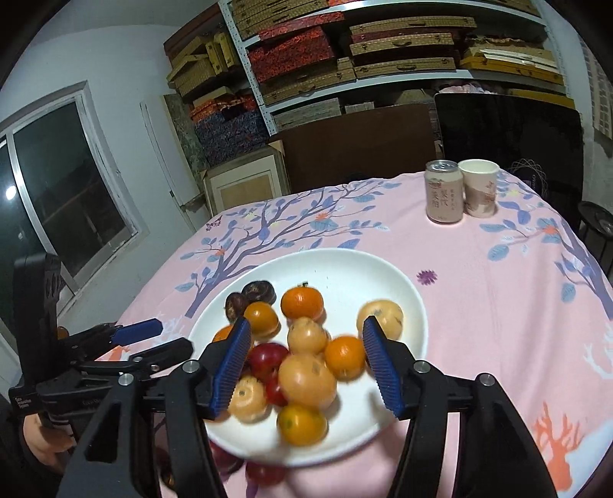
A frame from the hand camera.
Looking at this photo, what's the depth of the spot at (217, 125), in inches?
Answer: Roughly 52.9 inches
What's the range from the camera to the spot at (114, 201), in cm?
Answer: Roughly 103.2 centimetres
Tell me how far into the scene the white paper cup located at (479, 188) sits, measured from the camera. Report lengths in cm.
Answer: Roughly 27.9 centimetres
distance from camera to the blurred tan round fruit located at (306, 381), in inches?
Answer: Roughly 5.7 inches
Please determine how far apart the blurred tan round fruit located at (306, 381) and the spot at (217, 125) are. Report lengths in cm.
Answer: Roughly 169.3 centimetres
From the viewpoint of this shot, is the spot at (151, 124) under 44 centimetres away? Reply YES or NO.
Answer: NO
